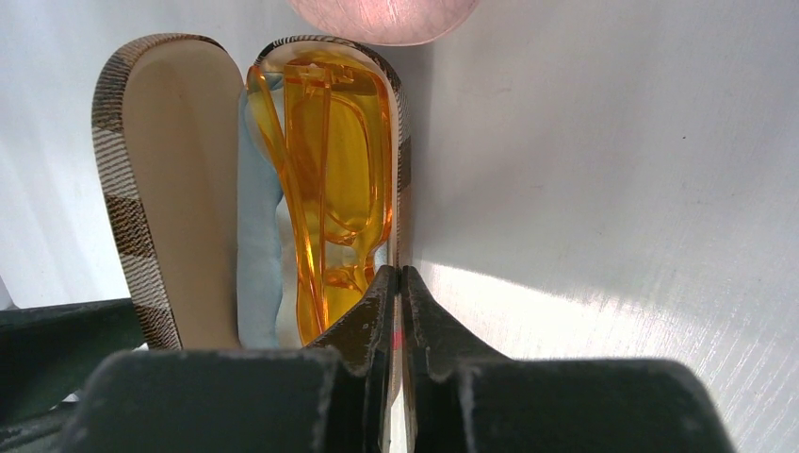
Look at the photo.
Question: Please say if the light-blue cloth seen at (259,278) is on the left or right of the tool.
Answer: left

